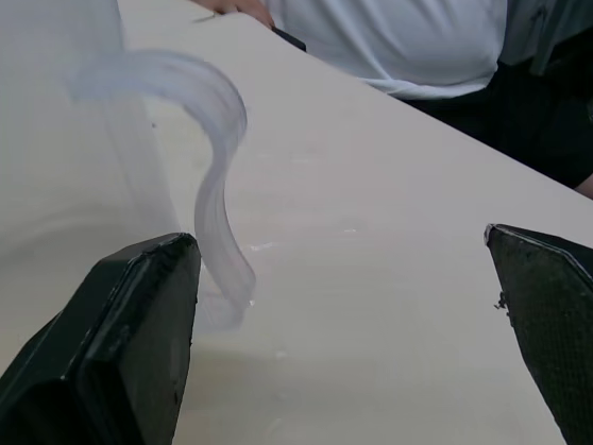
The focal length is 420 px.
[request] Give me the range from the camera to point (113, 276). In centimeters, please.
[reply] ~6.9 cm
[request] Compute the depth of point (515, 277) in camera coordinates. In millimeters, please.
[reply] ~88 mm
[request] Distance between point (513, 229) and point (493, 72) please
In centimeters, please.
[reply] ~63.3 cm
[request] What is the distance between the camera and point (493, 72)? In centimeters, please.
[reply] ~62.4 cm
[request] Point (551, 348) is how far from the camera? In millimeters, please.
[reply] ~74 mm
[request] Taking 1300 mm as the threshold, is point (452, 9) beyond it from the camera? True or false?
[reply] false
